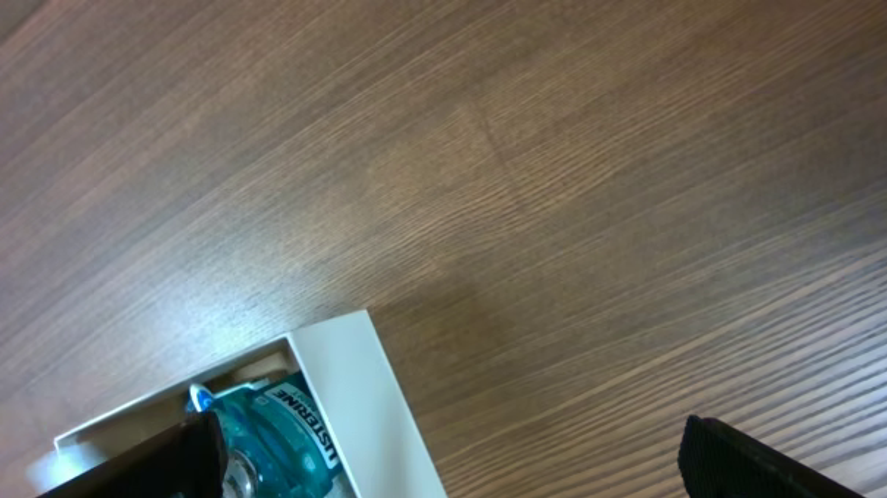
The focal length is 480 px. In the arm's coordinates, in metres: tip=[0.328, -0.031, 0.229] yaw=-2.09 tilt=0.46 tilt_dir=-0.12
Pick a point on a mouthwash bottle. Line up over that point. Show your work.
Mouthwash bottle: pixel (285, 467)
Where the gripper would land: (531, 309)
Error right in the picture ≈ -0.112 m
Error up in the picture ≈ -0.068 m
Picture right, in the arm's axes = (cos(yaw), sin(yaw)) = (cos(-2.09), sin(-2.09)) = (-0.496, -0.868)
Picture up, in the arm's axes = (-sin(yaw), cos(yaw)) = (0.868, -0.496)
Move = error right * picture right + error up * picture up = -0.112 * (-0.496, -0.868) + (-0.068) * (0.868, -0.496) = (-0.003, 0.131) m
Goal = tip + move = (0.328, -0.031) + (-0.003, 0.131) = (0.325, 0.100) m
Distance to move = sqrt((-0.003)^2 + 0.131^2) = 0.131 m
Lined up before moving (within 0.02 m)? 0.131 >= 0.02, so no
